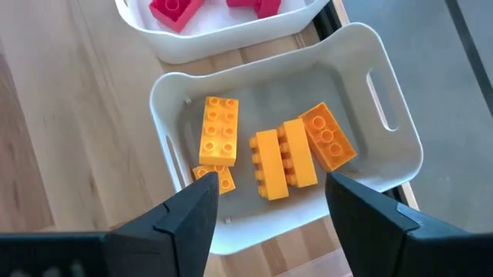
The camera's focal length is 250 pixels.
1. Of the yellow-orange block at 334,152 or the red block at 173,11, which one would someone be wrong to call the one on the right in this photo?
The red block.
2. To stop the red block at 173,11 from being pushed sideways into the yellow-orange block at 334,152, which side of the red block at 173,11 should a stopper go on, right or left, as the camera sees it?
Right.
